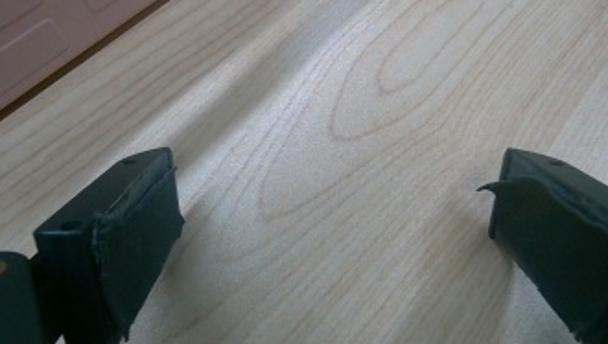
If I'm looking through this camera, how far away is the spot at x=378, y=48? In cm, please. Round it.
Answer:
13cm.
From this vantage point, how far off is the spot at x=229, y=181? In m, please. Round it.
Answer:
0.11m.
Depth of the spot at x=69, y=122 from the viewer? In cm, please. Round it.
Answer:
12cm.
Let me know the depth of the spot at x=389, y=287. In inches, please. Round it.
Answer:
4in.
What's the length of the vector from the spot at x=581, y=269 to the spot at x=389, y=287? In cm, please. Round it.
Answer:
4cm.
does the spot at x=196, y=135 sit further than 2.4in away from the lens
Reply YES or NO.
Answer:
YES.
